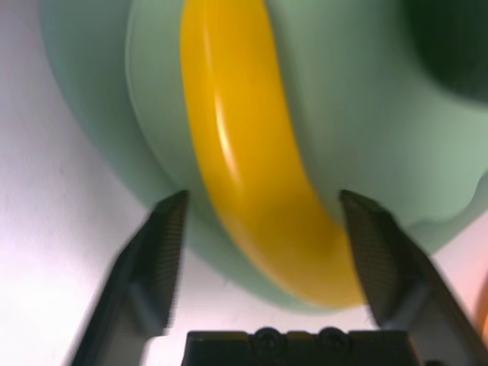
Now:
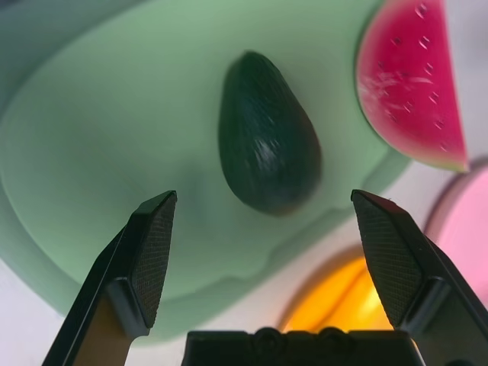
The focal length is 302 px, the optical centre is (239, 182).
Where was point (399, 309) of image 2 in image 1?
on the gripper
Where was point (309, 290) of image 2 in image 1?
out of view
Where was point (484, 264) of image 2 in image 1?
out of view
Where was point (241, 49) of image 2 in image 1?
out of view
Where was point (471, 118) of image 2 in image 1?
out of view
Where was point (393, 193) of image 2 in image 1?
out of view
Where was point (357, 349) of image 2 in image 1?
on the gripper
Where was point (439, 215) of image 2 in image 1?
out of view
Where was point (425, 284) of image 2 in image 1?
on the gripper
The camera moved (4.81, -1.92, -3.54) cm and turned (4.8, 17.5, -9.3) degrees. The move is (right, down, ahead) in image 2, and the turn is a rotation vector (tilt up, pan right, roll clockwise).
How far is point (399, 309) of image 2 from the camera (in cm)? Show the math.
Same point in image 1: it moves with the camera, so can't triangulate
Estimated depth ≈ 8.7 cm
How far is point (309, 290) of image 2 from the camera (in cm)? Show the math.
Same point in image 1: out of view, so can't triangulate
Estimated depth ≈ 23.6 cm
